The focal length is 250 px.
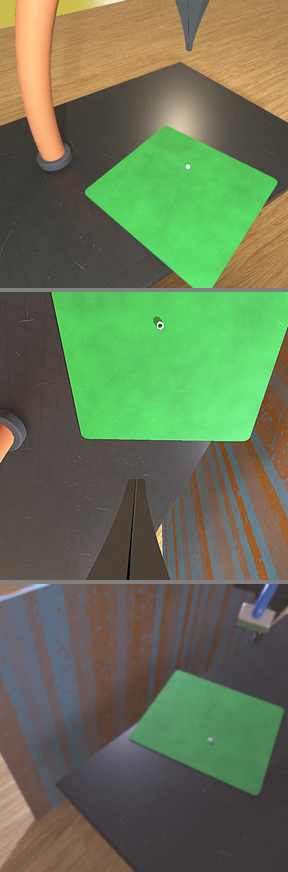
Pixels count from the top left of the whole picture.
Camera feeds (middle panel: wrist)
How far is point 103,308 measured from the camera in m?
0.355

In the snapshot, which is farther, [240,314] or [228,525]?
[228,525]

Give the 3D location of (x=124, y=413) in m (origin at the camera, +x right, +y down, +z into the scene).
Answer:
(-0.036, -0.042, 0.466)

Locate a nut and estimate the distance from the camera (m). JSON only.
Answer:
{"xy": [160, 328], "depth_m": 0.364}

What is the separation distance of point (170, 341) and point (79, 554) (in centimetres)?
73.6

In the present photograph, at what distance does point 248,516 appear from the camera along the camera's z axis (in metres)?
0.854

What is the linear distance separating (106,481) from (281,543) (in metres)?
0.525

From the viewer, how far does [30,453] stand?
0.543m

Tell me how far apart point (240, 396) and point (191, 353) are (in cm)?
12.1

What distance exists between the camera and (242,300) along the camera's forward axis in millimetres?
339

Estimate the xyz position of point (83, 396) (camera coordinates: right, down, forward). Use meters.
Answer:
(-0.108, -0.069, 0.447)

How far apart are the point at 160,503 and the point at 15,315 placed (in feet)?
1.630

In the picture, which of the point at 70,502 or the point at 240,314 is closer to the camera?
the point at 240,314

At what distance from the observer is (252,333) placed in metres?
0.366

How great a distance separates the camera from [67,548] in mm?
803

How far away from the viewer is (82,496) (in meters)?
0.631

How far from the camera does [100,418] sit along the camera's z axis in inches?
18.70
